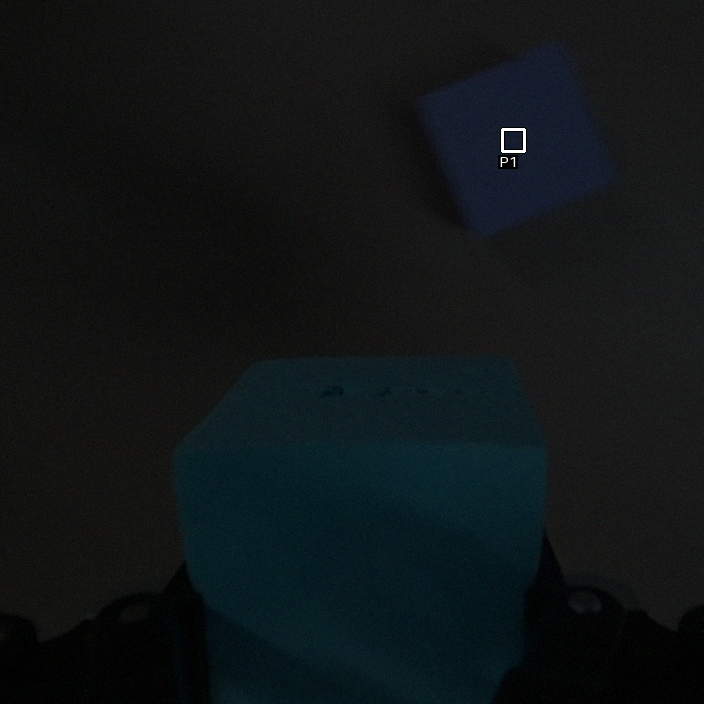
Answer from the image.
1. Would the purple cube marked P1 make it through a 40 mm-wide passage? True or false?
false
